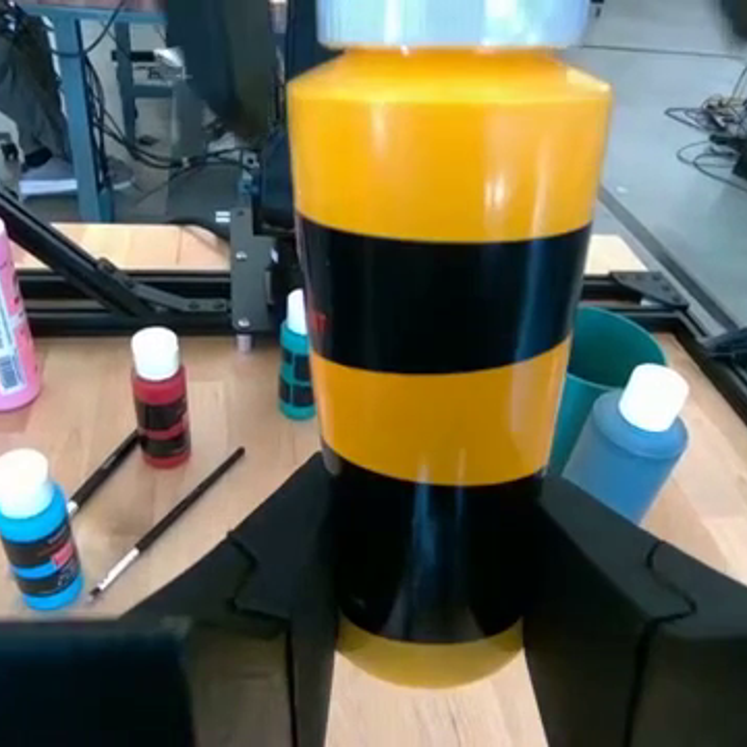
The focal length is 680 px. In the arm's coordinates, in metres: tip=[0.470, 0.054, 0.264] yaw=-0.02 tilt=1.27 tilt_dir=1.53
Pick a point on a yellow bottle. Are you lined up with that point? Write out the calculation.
Yellow bottle: at (447, 125)
Where the gripper would land if lowered vertically: (429, 481)
Error right in the picture ≈ -0.008 m (measured in the arm's xy plane; from this camera angle, the point appears right of the landing spot)
Error up in the picture ≈ -0.012 m (measured in the arm's xy plane; from this camera angle, the point appears above the landing spot)
Picture right, in the arm's axes = (cos(yaw), sin(yaw)) = (cos(-0.02), sin(-0.02)) = (1.000, -0.020)
Picture up, in the arm's axes = (-sin(yaw), cos(yaw)) = (0.020, 1.000)
Move = error right · picture right + error up · picture up = -0.008 · (1.000, -0.020) + (-0.012) · (0.020, 1.000) = (-0.008, -0.012) m
New position = tip + move = (0.470, 0.054) + (-0.008, -0.012) = (0.462, 0.042) m
Length of the move = √((-0.008)² + (-0.012)²) = 0.014 m
Lined up (within 0.02 m)? 0.014 < 0.02, so yes
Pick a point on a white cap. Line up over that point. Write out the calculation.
White cap: at (654, 393)
Where the gripper would land if lowered vertically: (429, 481)
Error right in the picture ≈ 0.141 m
Error up in the picture ≈ 0.178 m
Picture right, in the arm's axes = (cos(yaw), sin(yaw)) = (cos(-0.02), sin(-0.02)) = (1.000, -0.020)
Picture up, in the arm's axes = (-sin(yaw), cos(yaw)) = (0.020, 1.000)
Move = error right · picture right + error up · picture up = 0.141 · (1.000, -0.020) + 0.178 · (0.020, 1.000) = (0.145, 0.175) m
New position = tip + move = (0.470, 0.054) + (0.145, 0.175) = (0.615, 0.229) m
Length of the move = √(0.145² + 0.175²) = 0.227 m
Already lined up (within 0.02 m)? 0.227 ≥ 0.02, so no
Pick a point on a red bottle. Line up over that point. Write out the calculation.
Red bottle: at (156, 366)
Where the gripper would land if lowered vertically: (429, 481)
Error right in the picture ≈ -0.123 m
Error up in the picture ≈ 0.248 m
Picture right, in the arm's axes = (cos(yaw), sin(yaw)) = (cos(-0.02), sin(-0.02)) = (1.000, -0.020)
Picture up, in the arm's axes = (-sin(yaw), cos(yaw)) = (0.020, 1.000)
Move = error right · picture right + error up · picture up = -0.123 · (1.000, -0.020) + 0.248 · (0.020, 1.000) = (-0.118, 0.250) m
New position = tip + move = (0.470, 0.054) + (-0.118, 0.250) = (0.352, 0.304) m
Length of the move = √((-0.118)² + 0.250²) = 0.276 m
Already lined up (within 0.02 m)? 0.276 ≥ 0.02, so no
